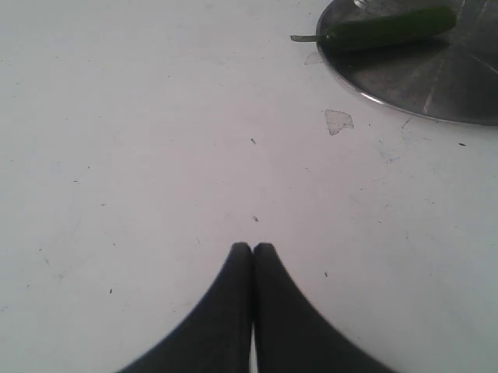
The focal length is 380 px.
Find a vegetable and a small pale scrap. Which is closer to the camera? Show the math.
Vegetable: pixel (385, 29), depth ≈ 35.1 cm
Small pale scrap: pixel (339, 121), depth ≈ 30.5 cm
Comparison: 30.5 < 35.1
Closer: small pale scrap
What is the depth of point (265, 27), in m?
0.422
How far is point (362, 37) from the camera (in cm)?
35.1
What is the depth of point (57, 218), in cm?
26.5
